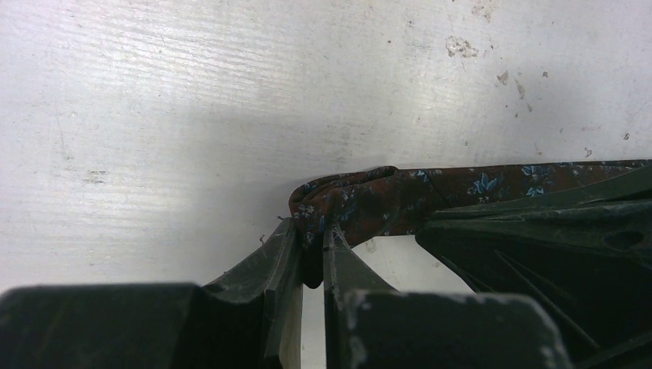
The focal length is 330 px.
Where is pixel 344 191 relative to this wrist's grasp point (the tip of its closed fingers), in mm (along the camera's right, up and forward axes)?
(14, 16, 2)

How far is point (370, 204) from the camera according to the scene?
0.550ft

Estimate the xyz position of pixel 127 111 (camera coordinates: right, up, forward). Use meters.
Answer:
(-0.087, 0.034, 0.146)

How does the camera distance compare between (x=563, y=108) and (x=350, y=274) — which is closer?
(x=350, y=274)

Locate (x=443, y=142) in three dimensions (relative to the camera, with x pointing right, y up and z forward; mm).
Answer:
(70, 27, 197)

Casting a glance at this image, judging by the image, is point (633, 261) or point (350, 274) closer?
point (350, 274)

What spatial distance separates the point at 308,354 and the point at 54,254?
14.2 cm

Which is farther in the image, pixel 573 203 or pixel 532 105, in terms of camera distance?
pixel 532 105

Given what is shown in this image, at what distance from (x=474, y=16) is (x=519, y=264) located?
137 mm

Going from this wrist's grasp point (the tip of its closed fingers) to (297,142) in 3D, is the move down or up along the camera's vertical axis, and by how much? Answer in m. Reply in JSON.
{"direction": "up", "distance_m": 0.041}

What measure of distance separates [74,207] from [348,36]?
152 millimetres

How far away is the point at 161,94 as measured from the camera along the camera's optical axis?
0.489 feet

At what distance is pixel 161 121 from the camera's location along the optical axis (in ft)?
0.50

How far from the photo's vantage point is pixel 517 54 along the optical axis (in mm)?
198

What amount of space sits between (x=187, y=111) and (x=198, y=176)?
0.101ft

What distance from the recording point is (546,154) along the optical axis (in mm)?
221

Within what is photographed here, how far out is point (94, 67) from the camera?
0.14 m

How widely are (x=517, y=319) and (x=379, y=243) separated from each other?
169 millimetres

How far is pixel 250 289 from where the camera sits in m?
0.07

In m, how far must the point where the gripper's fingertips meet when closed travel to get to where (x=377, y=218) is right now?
0.04

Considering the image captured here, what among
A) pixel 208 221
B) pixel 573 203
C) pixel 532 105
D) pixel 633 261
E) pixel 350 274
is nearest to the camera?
pixel 350 274

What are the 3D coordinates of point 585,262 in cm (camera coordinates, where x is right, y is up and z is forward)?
(9.7, -2.7, 12.2)

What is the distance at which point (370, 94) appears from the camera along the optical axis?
0.581ft

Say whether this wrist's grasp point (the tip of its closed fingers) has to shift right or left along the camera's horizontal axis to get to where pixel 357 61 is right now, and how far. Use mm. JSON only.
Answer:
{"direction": "right", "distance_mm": 22}

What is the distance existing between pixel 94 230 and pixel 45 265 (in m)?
0.03

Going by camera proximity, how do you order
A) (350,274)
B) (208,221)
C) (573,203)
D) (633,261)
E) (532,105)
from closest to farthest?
(350,274), (633,261), (573,203), (208,221), (532,105)

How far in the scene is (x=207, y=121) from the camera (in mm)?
157
